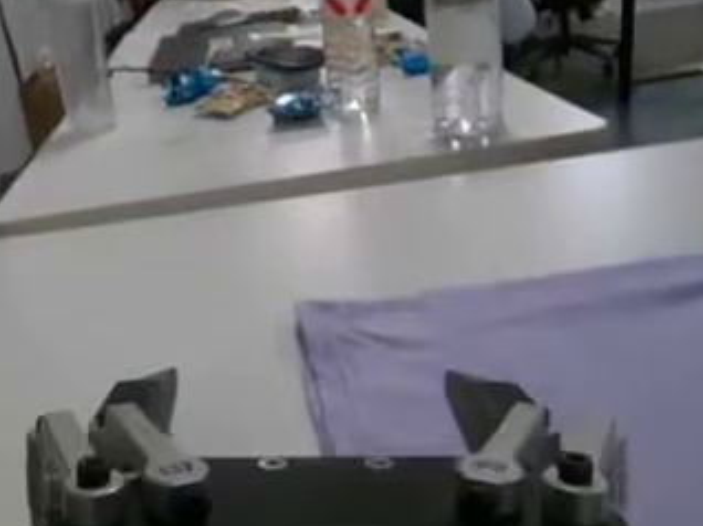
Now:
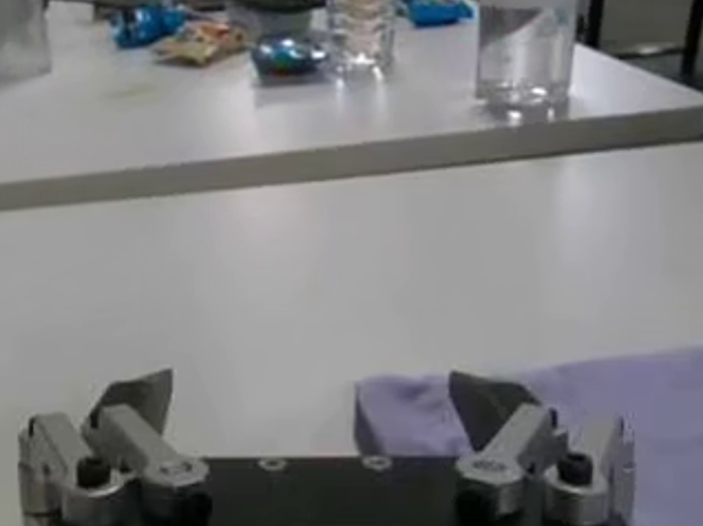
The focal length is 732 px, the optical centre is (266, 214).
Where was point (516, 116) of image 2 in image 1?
[457, 144]
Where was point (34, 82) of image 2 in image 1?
[104, 137]
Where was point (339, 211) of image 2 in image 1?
[315, 214]
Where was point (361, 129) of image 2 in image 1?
[350, 158]
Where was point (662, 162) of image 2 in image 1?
[550, 171]
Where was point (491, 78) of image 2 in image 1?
[439, 117]
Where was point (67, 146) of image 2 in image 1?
[131, 182]
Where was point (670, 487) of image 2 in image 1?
[469, 347]
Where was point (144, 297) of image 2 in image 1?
[183, 271]
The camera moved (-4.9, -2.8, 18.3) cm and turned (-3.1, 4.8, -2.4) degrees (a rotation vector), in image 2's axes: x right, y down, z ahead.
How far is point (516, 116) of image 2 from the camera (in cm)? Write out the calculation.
Same point in image 1: (457, 144)
Lens distortion: small
Corrected for the turn = (457, 144) rotated by (3.1, -4.8, 2.4) degrees = (397, 112)
Parallax in x = 397 - 516 = -119 px
Pixels from centre = 397 - 266 = 131 px
Depth = (focal length × move right - pixels from centre × move ahead) / parallax = (732 × (-4.9) - 131 × 18.3) / (-119) = (-3586.8 - 2397.3) / (-119) = -5984.1 / (-119) = 50.3 cm
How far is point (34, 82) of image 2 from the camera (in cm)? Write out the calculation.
Same point in image 1: (104, 137)
Lens distortion: small
Corrected for the turn = (104, 137) rotated by (3.1, -4.8, 2.4) degrees = (41, 86)
Parallax in x = 41 - 34 = 7 px, too small to triangulate
Depth by eye ≈ 67.3 cm
